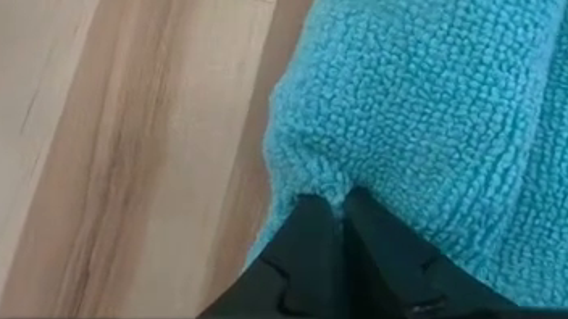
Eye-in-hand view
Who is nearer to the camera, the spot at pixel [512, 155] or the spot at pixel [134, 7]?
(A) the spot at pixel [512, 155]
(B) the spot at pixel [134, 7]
A
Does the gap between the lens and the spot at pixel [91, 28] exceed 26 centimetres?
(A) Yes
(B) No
B
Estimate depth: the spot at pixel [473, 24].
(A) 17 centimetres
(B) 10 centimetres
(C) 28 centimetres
B
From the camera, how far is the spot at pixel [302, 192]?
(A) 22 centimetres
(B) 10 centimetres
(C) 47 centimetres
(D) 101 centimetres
B
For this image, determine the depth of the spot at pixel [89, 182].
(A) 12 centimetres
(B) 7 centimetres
A
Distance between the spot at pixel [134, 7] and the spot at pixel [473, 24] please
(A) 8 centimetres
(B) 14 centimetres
A
